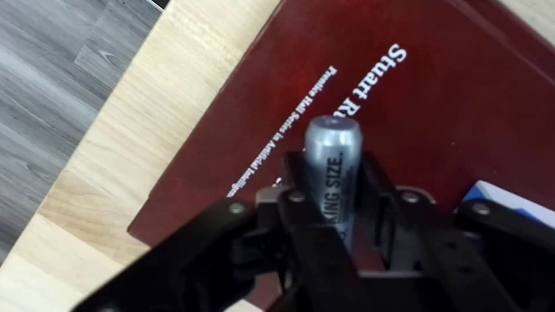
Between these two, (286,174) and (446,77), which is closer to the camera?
(286,174)

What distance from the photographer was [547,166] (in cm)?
19.8

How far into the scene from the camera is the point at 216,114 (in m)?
0.20

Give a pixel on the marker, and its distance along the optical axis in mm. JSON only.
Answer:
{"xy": [334, 141], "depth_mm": 155}

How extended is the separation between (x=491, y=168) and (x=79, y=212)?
0.24 metres

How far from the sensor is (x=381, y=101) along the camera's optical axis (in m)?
0.19

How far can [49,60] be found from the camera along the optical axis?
1110mm

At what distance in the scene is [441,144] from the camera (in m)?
0.20

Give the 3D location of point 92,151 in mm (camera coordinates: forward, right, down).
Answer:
(248, -111, -3)

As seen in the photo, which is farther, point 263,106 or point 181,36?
point 181,36

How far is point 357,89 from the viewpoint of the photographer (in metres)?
0.19

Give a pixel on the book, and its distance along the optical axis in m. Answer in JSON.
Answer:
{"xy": [418, 84], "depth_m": 0.185}

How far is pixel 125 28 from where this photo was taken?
1.06m

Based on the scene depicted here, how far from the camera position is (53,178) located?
4.214 feet

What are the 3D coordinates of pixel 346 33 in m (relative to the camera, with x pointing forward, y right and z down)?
(0.176, 0.029, -0.051)

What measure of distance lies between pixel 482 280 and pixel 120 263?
25.1 centimetres

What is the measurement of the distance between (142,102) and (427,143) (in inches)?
5.96

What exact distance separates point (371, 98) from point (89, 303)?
14.2cm

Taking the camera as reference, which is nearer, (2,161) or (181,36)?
(181,36)
